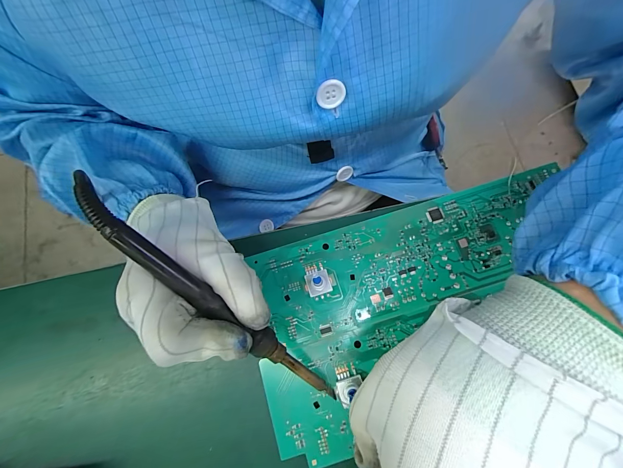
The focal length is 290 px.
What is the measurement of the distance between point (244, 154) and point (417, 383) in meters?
0.25

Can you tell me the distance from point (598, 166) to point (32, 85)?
1.180 ft

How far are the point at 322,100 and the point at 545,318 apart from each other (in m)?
0.17

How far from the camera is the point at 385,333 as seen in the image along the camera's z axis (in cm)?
22.7

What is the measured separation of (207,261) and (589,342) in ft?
0.58

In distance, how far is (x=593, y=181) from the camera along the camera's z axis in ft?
0.37

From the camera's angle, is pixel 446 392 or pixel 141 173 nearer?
pixel 446 392

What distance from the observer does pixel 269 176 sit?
1.012ft

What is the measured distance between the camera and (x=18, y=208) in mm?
1030

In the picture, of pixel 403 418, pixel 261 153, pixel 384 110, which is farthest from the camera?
pixel 261 153

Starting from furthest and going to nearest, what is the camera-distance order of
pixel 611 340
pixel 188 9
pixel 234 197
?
pixel 234 197 > pixel 188 9 > pixel 611 340

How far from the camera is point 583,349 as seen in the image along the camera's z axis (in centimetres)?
9.6

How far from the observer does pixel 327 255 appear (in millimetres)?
246

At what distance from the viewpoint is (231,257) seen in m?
0.18

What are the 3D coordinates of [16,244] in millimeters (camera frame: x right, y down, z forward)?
(-1038, 39, 1026)

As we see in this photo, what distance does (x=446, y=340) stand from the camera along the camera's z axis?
0.387ft

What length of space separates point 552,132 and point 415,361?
4.627 ft

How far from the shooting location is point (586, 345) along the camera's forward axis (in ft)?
0.32

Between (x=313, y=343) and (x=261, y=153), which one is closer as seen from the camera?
(x=313, y=343)

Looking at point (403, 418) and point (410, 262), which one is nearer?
point (403, 418)

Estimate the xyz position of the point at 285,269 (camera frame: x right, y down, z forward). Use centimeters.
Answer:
(-2.2, 3.0, 24.4)

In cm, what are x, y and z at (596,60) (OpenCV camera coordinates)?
(20.4, -12.4, 20.9)

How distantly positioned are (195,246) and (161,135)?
0.14 metres
